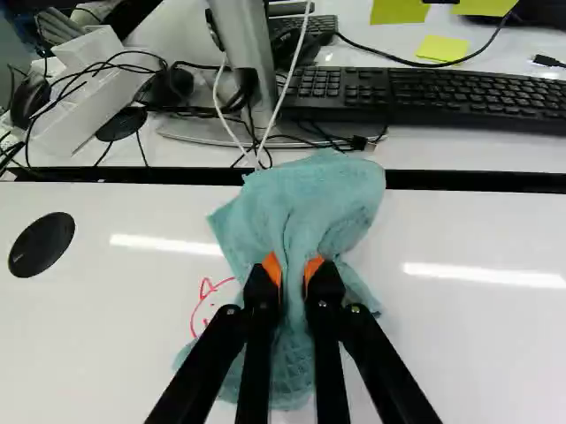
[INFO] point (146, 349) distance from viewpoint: 189 millimetres
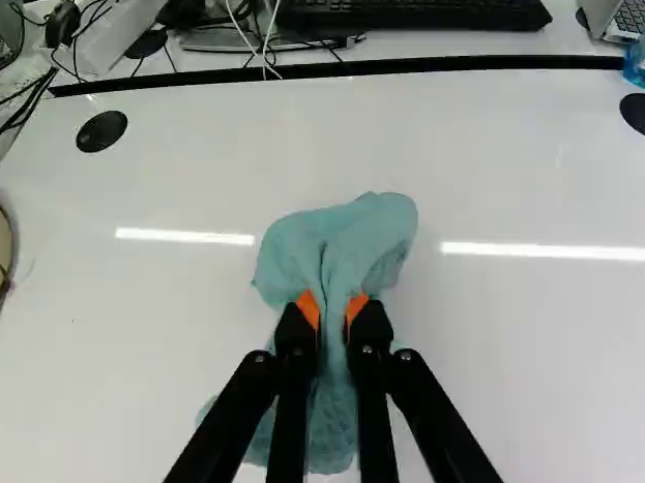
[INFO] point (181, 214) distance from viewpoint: 335 millimetres
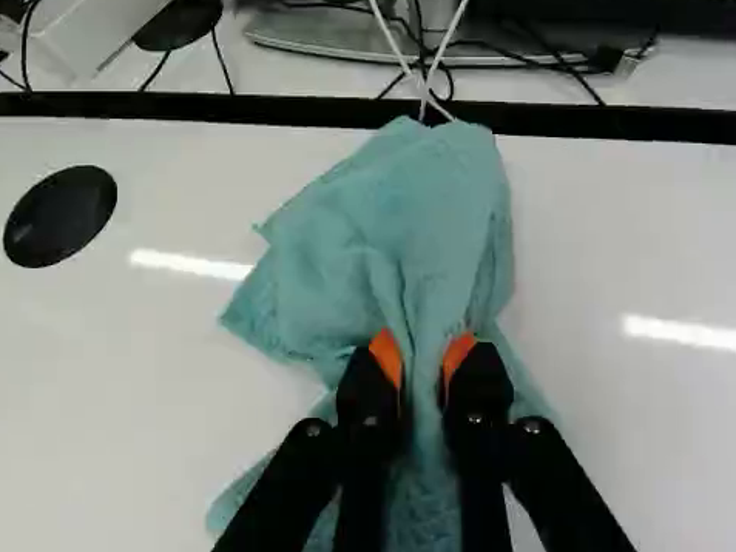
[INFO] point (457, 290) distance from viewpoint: 144 millimetres
